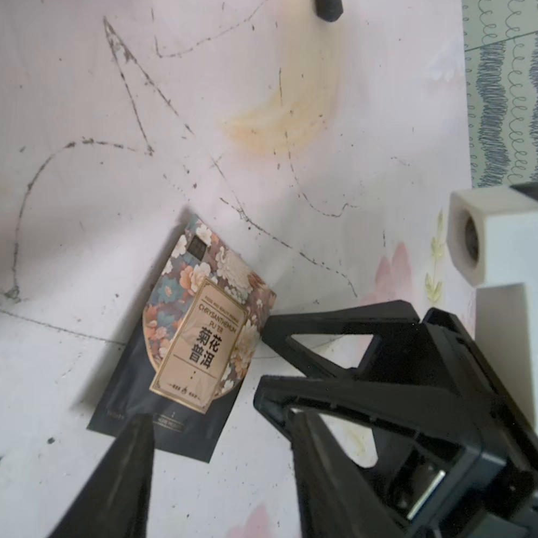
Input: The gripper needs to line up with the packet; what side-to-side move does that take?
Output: left by 1.7 cm
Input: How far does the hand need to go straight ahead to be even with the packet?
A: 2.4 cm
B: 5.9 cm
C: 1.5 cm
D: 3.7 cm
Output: B: 5.9 cm
